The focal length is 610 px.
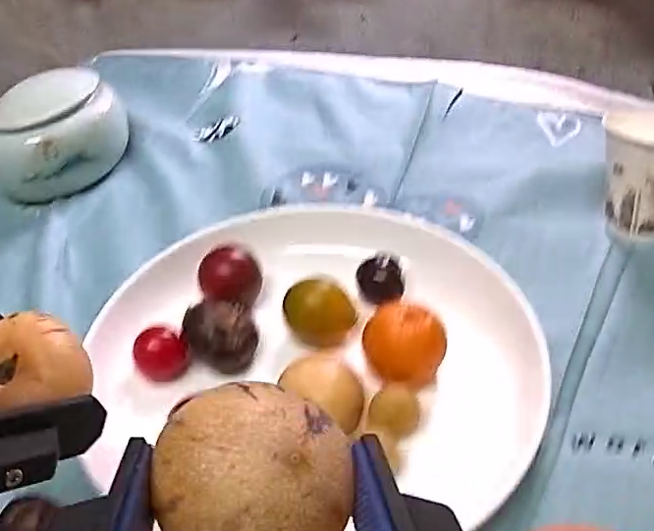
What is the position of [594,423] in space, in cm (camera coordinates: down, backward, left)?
(8.4, -30.3, -15.0)

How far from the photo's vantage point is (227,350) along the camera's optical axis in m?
0.32

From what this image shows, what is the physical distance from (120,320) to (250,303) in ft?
0.26

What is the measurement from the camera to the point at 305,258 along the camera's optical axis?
0.40 metres

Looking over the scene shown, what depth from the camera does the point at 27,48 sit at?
1.30m

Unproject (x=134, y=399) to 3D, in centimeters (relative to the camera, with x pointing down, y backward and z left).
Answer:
(7.6, -32.3, 10.8)

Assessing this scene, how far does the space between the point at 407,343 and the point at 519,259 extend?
0.455 feet

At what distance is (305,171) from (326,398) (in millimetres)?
253

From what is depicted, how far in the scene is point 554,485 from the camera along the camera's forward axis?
0.28 m

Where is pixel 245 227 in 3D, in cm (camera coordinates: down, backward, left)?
(-2.6, -39.9, 5.4)

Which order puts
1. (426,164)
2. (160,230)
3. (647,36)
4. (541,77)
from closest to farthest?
(160,230)
(426,164)
(541,77)
(647,36)

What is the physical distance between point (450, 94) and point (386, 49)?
596 millimetres

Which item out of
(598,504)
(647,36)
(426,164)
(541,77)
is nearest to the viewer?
(598,504)

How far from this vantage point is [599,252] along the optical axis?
401 mm

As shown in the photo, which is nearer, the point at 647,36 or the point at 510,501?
the point at 510,501

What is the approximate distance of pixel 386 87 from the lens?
58.6cm

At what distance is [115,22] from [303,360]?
116.8 centimetres

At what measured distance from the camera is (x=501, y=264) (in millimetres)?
400

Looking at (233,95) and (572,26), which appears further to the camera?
(572,26)

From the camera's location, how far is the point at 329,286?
0.34 metres

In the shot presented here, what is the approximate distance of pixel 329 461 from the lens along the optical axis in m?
0.11

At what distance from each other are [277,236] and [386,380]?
136 mm

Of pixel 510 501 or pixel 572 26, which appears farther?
pixel 572 26
